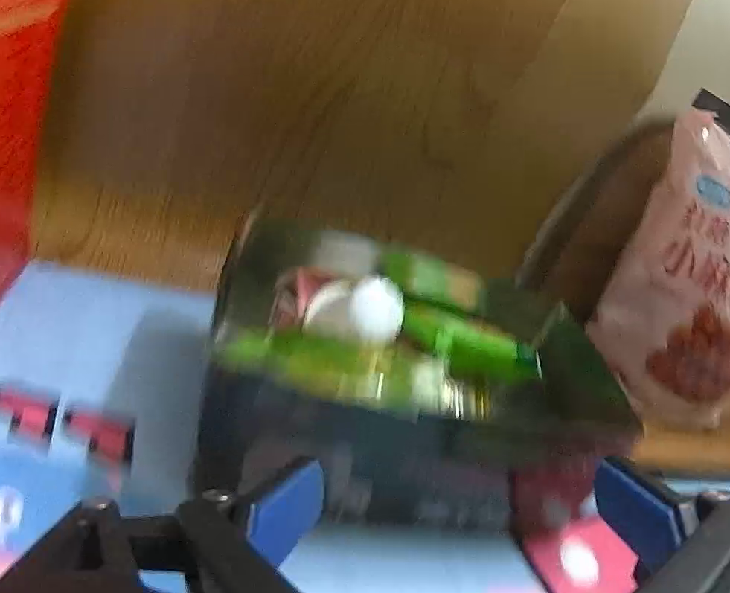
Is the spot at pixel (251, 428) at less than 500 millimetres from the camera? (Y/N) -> Y
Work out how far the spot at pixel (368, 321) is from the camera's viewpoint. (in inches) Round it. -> 10 inches
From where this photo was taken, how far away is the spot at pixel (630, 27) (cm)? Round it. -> 29 centimetres
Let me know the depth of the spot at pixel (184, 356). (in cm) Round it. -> 30 centimetres
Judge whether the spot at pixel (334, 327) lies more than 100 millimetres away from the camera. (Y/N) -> Y
